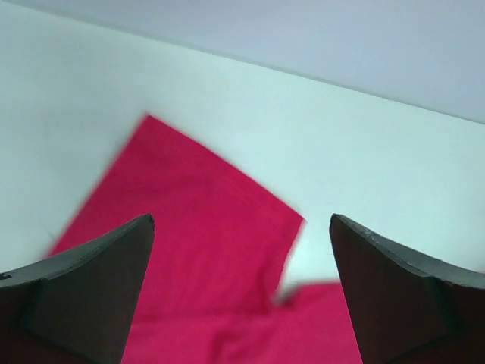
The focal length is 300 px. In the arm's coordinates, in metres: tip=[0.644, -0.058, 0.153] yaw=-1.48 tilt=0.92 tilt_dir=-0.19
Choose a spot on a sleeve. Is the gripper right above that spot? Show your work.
Sleeve: pixel (197, 250)
Where the gripper would land: (193, 204)
Gap right in the picture: about 0.003 m
Gap up in the picture: about -0.044 m
Picture right, in the arm's axes = (cos(yaw), sin(yaw)) = (cos(-1.48), sin(-1.48)) = (0.091, -0.996)
Picture up, in the arm's axes = (-sin(yaw), cos(yaw)) = (0.996, 0.091)
Move = gap right * picture right + gap up * picture up = 0.003 * (0.091, -0.996) + (-0.044) * (0.996, 0.091) = (-0.044, -0.007) m
Target = tip + move = (0.644, -0.058) + (-0.044, -0.007) = (0.600, -0.065) m
Length of the move = sqrt((-0.044)^2 + (-0.007)^2) = 0.045 m
Lined up (within 0.02 m)? 0.045 >= 0.02, so no
